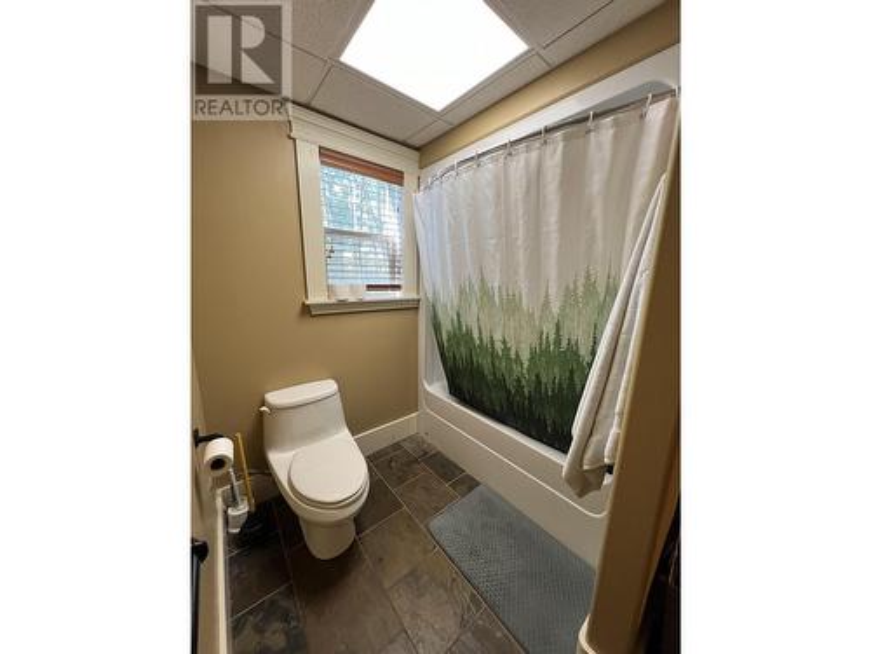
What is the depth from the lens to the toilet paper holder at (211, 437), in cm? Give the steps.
Edges: (193, 445), (224, 435)
Physical size across the view ≈ 12.3 cm
Size in pixels = √((224 - 193)² + (445 - 435)²) = 33 px
Focal length ≈ 290 px
Distance = focal length × physical size / size in pixels = 290 × 12.3 / 33 = 108.1 cm
